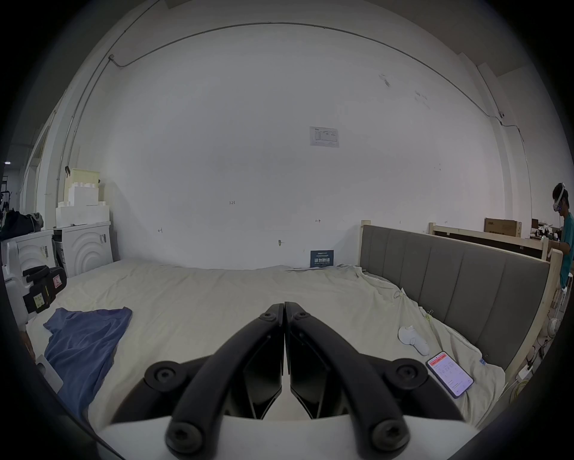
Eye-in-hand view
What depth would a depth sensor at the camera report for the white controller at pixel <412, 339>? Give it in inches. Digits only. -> 13.8
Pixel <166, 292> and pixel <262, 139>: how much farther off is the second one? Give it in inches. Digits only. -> 17.7
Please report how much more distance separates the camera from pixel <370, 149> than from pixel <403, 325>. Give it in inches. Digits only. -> 28.9
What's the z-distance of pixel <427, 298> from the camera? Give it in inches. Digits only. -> 18.3
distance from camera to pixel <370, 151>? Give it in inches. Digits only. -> 45.9
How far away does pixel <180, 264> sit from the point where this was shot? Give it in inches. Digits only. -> 45.8
